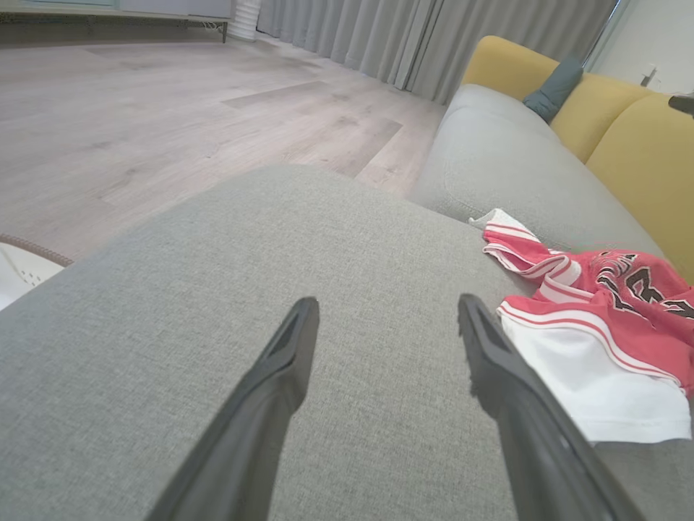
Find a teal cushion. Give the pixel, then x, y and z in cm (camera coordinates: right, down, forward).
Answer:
(556, 87), at (127.0, -105.9, 203.7)

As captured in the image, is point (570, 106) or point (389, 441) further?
point (570, 106)

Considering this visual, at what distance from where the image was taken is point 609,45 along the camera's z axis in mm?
2490

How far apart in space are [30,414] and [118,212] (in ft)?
2.775

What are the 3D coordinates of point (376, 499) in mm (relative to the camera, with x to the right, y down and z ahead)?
(14, 121, 170)

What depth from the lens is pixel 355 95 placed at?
103.31 inches

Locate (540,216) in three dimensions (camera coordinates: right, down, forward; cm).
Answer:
(36.3, -8.3, 63.0)

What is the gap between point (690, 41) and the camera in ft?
4.920

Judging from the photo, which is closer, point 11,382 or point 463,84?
point 11,382

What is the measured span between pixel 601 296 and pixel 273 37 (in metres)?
4.145

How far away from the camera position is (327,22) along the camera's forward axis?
3.435m

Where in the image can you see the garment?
(618,311)

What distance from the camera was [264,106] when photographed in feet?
5.943

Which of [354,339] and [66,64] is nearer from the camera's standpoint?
[354,339]

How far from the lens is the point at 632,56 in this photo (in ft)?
6.705

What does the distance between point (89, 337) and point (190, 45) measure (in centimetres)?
273.1

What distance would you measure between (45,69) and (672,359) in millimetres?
2034

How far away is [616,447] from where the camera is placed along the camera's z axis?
0.696ft

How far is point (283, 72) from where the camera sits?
8.261 ft
